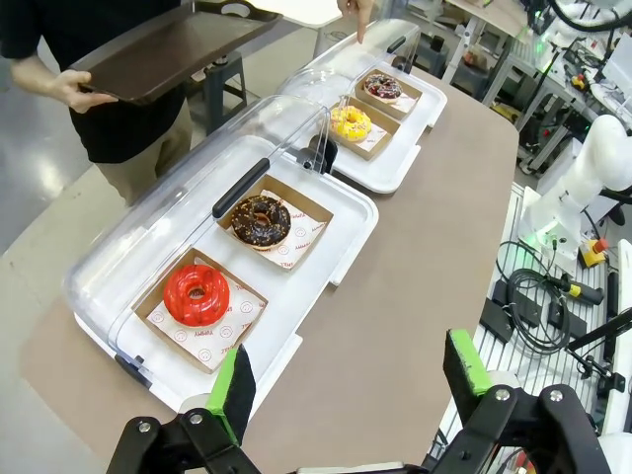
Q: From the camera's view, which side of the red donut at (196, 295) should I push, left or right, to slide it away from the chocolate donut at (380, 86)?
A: right
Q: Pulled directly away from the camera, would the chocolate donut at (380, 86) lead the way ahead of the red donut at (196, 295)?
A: yes
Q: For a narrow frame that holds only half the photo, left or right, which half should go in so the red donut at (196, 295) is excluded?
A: right
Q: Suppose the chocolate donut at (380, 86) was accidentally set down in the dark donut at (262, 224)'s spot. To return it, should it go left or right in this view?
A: right
